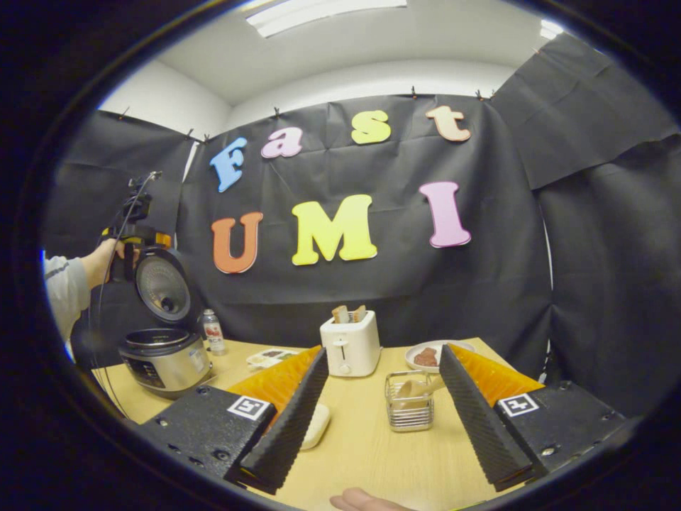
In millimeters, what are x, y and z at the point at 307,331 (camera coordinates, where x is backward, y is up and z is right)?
(-930, -368, -151)

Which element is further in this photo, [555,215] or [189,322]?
[555,215]

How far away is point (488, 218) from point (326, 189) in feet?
2.373

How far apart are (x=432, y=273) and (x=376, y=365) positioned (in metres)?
0.469

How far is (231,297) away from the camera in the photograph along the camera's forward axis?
1014 mm

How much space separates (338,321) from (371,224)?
489 millimetres

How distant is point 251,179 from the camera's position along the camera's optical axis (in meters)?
1.088

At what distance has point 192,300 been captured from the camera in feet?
1.677

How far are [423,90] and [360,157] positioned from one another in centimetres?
68.9

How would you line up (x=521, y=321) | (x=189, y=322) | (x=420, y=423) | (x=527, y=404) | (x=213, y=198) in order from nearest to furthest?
(x=527, y=404) < (x=420, y=423) < (x=189, y=322) < (x=521, y=321) < (x=213, y=198)

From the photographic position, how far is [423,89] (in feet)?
3.097

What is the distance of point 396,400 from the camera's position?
30.4cm

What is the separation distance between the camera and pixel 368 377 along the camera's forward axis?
20.35 inches

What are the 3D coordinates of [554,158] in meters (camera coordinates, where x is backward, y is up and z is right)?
(-0.522, 0.458, 0.819)

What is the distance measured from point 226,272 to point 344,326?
0.752 meters

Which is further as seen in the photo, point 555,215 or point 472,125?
point 472,125

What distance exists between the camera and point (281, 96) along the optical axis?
1194mm

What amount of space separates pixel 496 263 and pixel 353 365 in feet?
2.346

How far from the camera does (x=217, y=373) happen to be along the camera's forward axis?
54.5 centimetres

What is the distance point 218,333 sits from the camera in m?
0.728

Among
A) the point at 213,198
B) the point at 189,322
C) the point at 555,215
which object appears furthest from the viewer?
the point at 213,198

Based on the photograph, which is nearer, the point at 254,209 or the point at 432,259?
the point at 432,259

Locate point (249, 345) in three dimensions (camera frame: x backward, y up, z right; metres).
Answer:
(-0.869, -0.430, -0.410)
